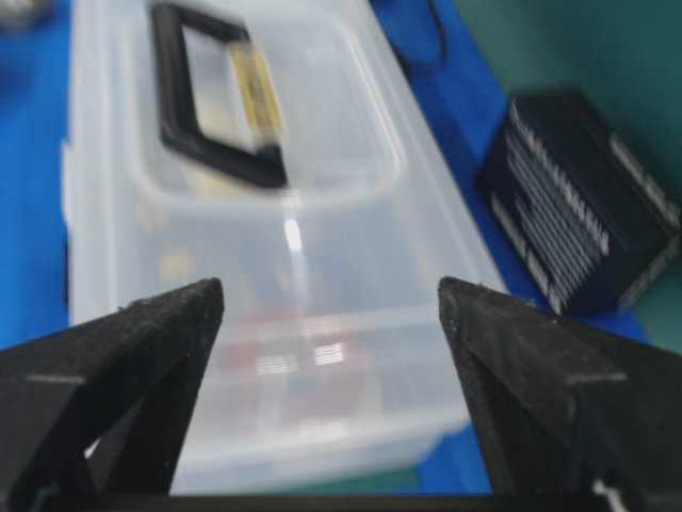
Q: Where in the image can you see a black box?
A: (581,213)
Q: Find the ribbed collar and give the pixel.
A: no ribbed collar in this image
